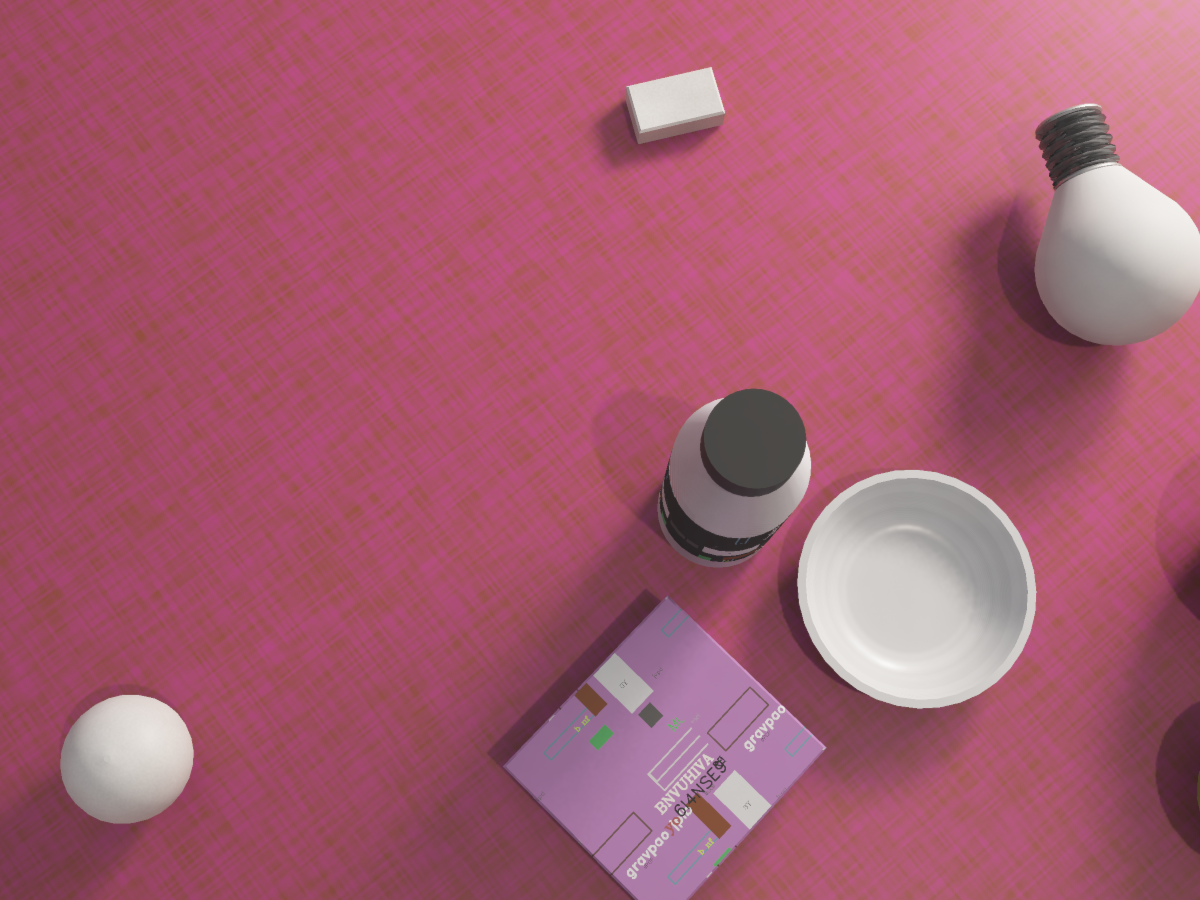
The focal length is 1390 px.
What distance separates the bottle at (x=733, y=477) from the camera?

40.2 cm

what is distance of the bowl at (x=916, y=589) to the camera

50.6 cm

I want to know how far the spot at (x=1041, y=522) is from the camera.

51.7 cm

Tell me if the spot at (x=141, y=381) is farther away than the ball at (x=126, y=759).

yes

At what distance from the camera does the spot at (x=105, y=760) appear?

45.0 cm

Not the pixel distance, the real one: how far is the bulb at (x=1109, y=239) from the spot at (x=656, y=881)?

27.0 cm

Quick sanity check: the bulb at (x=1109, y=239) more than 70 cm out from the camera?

no

